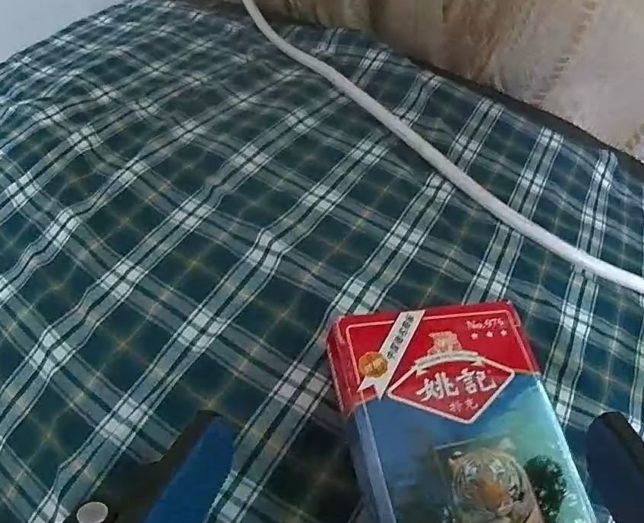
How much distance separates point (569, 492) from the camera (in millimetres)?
98

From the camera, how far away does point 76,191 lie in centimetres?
17.7

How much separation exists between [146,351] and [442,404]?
91 mm

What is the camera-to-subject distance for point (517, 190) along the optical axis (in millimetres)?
210

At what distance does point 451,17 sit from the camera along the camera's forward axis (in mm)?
257

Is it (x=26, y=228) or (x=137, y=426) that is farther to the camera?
(x=26, y=228)

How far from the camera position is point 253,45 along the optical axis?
0.278m

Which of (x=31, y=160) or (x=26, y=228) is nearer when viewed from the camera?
(x=26, y=228)

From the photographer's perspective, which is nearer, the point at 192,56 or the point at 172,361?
the point at 172,361

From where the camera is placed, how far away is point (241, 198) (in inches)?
7.31

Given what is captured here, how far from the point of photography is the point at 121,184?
0.183 m

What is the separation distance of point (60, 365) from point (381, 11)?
269 millimetres

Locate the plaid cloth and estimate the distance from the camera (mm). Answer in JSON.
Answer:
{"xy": [71, 271], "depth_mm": 153}

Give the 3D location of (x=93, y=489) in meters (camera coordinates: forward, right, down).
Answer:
(0.108, -0.067, 0.061)

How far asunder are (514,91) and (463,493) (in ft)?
0.822

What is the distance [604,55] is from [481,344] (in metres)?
0.202

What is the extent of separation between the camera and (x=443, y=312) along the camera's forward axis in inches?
5.25

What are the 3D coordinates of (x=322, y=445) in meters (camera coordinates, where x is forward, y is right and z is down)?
(0.124, -0.001, 0.051)
